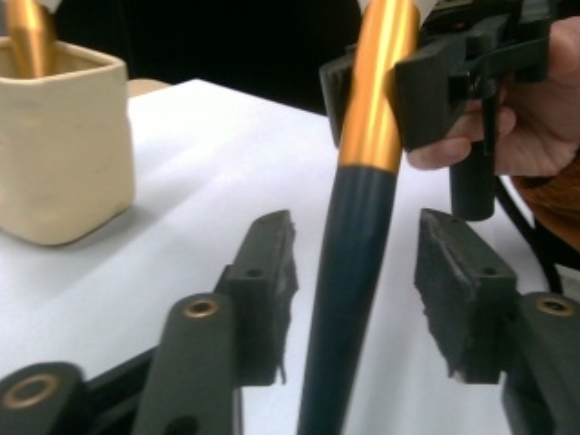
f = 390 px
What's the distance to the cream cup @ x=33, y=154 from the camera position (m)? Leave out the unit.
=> 0.220
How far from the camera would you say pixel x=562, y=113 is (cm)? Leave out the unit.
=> 19.4
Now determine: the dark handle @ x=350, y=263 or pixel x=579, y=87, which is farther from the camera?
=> pixel x=579, y=87
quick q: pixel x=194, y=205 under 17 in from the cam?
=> yep
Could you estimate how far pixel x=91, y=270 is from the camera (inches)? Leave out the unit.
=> 9.9
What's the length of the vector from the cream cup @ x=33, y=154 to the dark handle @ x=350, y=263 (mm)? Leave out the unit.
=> 207
